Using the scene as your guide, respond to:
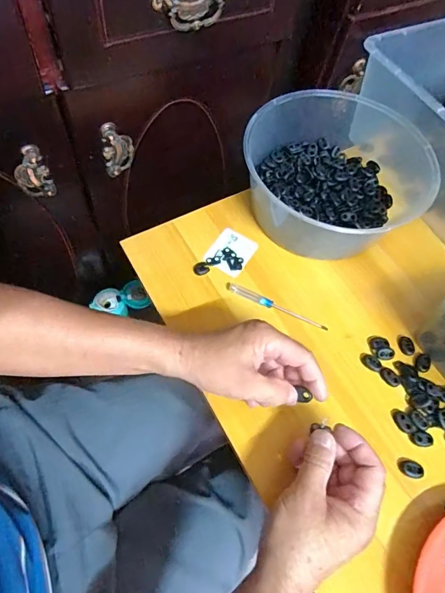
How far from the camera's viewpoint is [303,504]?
1.085 ft

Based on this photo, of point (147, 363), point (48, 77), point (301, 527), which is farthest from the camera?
point (48, 77)

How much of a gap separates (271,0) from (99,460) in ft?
1.842

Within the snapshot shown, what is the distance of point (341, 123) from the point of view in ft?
1.960

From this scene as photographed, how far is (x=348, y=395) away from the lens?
449 mm

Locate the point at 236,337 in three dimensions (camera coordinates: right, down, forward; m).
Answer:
(0.012, 0.036, 0.367)

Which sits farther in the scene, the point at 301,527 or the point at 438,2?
the point at 438,2

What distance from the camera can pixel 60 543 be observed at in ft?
1.319

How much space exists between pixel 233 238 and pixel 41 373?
0.281 m

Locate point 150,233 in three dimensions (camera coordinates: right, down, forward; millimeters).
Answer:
(-93, -82, 505)

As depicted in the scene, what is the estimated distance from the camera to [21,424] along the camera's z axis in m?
0.441

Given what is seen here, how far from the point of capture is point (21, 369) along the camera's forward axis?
0.363 m

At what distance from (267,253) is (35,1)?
0.363 meters

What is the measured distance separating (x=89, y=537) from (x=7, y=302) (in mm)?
256

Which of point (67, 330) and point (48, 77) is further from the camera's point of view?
point (48, 77)

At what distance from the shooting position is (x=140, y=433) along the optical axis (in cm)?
49.6

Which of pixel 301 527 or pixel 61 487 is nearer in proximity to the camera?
pixel 301 527

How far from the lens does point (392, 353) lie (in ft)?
1.536

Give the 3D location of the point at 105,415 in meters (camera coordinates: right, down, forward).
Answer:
(-0.143, 0.143, 0.491)

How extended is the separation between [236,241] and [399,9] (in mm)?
368

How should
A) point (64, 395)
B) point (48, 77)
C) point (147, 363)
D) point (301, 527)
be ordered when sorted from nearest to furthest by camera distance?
point (301, 527)
point (147, 363)
point (48, 77)
point (64, 395)

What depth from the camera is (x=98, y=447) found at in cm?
47.7
